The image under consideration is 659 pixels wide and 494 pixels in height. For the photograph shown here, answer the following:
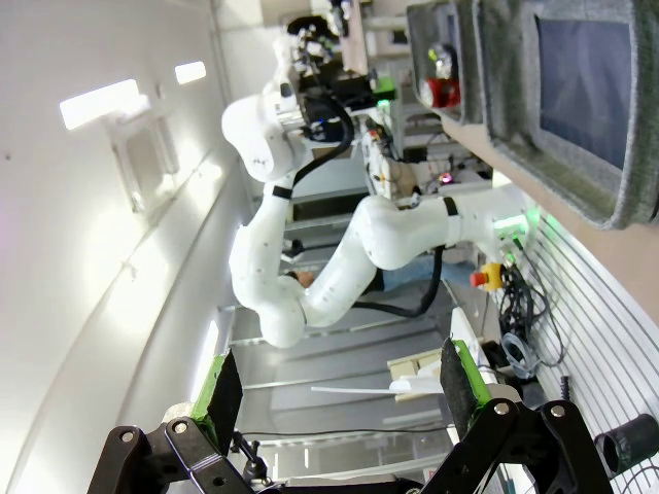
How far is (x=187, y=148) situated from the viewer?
3664mm

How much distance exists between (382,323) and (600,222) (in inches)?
145.97

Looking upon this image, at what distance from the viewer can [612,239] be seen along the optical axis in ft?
1.12

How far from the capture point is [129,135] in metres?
2.54

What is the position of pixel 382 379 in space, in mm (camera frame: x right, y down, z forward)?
(543, 1159, 3445)

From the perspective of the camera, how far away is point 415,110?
2.15 m

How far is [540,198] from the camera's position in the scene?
0.50 m

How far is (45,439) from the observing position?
1.33m

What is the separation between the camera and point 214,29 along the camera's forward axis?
4835 mm

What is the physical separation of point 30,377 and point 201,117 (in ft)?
11.68

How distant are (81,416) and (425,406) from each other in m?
2.81

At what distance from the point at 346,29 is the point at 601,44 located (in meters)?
2.33

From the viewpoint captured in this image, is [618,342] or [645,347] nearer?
[645,347]

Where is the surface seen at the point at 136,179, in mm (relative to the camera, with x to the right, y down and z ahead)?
(-1423, -586, 2569)

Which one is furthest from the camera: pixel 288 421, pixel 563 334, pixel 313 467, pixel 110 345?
pixel 288 421

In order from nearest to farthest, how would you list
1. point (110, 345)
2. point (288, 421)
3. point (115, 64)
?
point (110, 345) → point (115, 64) → point (288, 421)

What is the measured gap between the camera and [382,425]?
3.14 meters

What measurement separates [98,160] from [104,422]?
166.4 centimetres

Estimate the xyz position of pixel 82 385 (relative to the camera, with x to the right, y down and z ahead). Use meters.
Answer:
(-1.357, 0.717, 1.725)

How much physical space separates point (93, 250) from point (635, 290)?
245.6 cm

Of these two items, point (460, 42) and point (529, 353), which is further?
point (529, 353)

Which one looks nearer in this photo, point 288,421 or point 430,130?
point 430,130

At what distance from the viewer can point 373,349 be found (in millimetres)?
3694
